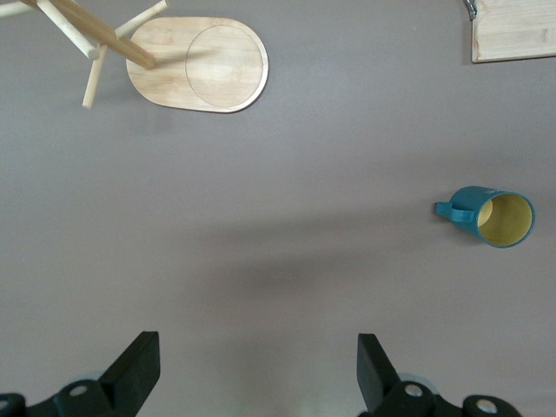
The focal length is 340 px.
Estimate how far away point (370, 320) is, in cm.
60.4
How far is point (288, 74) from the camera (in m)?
0.524
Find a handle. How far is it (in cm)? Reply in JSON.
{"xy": [460, 216], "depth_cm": 48.1}
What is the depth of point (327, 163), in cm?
55.0
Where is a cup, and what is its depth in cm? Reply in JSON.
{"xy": [497, 216], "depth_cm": 54.7}
